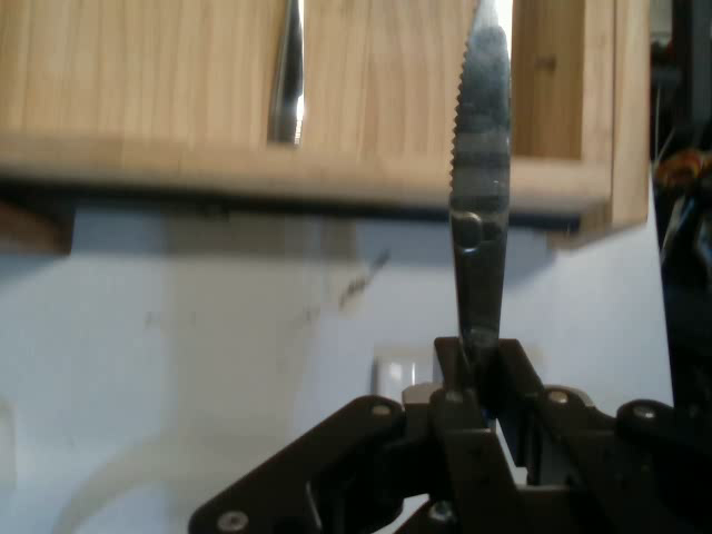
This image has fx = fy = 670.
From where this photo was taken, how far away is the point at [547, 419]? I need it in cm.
Estimated at 13.0 centimetres.
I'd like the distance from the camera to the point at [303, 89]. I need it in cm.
41.5 centimetres, roughly.
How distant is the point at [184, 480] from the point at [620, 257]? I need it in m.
Best guess: 0.299 metres.
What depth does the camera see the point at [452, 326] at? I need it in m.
Close to 0.415 metres.
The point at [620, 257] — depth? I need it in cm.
Maybe 42.8 centimetres.
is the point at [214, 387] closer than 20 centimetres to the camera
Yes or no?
no
